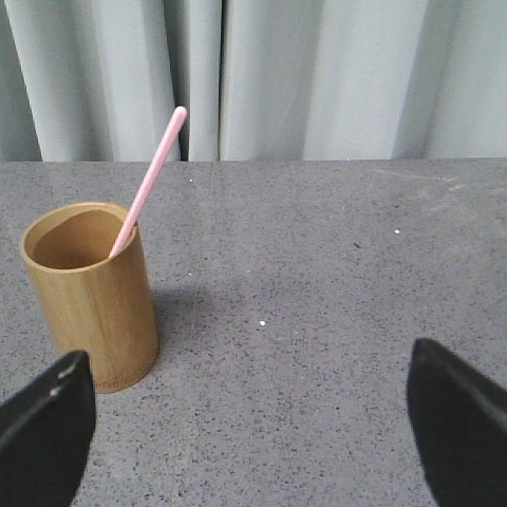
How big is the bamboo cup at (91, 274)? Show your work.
Actual span: about 14.9 cm
Endpoints: (66, 205), (131, 384)
Apparent span = sqrt((131 - 66)^2 + (384 - 205)^2) = 190 px
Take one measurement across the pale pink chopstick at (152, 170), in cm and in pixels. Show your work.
Actual span: about 11.3 cm
Endpoints: (113, 256), (183, 107)
Apparent span = sqrt((183 - 113)^2 + (256 - 107)^2) = 165 px
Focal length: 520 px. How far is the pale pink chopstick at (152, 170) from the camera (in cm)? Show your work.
Depth = focal length * actual span / apparent span = 520 * 11.3 / 165 = 35.6 cm
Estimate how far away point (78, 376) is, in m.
0.101
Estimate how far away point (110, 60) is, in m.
0.647
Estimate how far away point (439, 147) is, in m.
0.737
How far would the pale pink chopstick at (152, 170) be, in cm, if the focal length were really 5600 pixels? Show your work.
Depth = focal length * actual span / apparent span = 5600 * 11.3 / 165 = 383.5 cm
